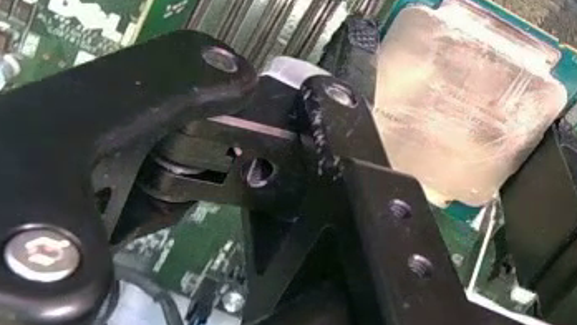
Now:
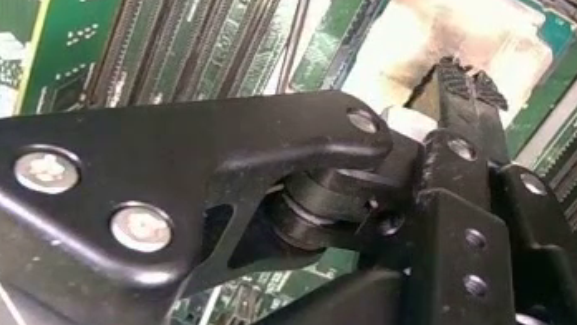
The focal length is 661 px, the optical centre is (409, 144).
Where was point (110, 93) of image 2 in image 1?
hidden
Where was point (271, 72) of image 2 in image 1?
hidden
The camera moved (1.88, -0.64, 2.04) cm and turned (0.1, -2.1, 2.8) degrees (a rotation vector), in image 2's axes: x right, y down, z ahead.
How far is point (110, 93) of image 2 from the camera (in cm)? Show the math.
Match in image 1: hidden, so can't triangulate
Estimated depth ≈ 17.1 cm
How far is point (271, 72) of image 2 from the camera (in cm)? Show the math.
Match in image 1: hidden, so can't triangulate
Estimated depth ≈ 17.1 cm
